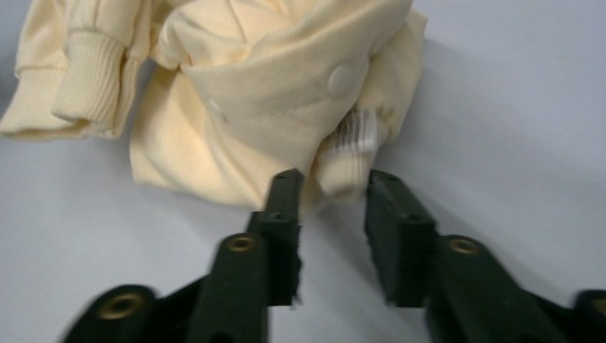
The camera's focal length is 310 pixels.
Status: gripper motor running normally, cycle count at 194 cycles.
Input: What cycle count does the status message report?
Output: The status message reports a count of 194 cycles.
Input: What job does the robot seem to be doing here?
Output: Handling or folding a piece of clothing
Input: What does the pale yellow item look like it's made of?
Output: It seems to be made of soft knitted fabric.
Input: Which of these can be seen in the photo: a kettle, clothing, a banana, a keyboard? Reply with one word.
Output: Clothing
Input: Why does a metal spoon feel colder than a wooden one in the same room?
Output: Metal conducts heat away from your hand faster than wood does.
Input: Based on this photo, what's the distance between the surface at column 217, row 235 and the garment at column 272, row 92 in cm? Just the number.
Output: 8.6
